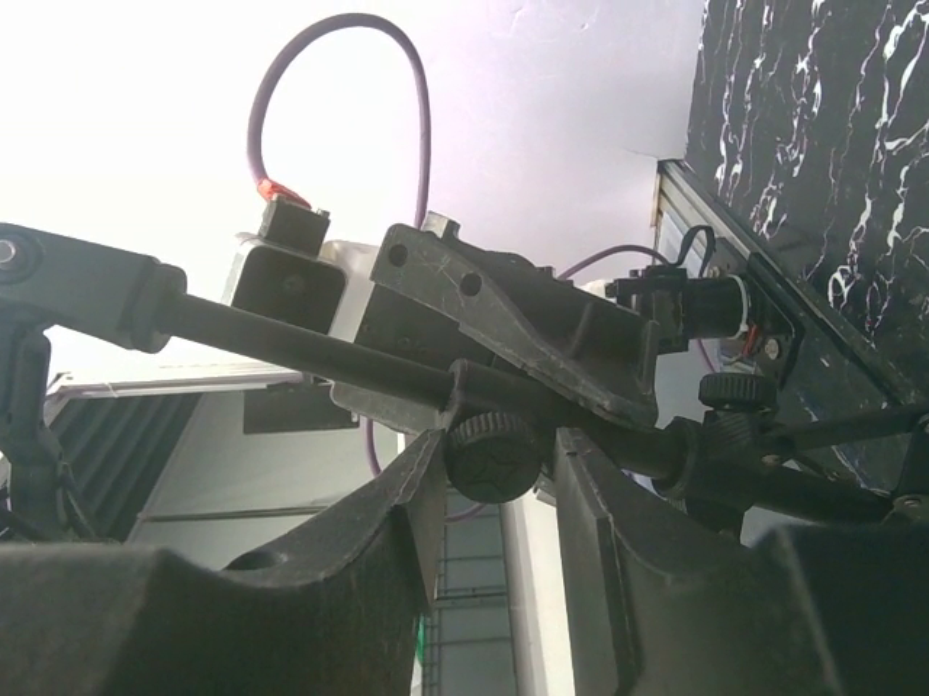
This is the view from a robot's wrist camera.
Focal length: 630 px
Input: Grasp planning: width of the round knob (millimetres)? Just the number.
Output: 23
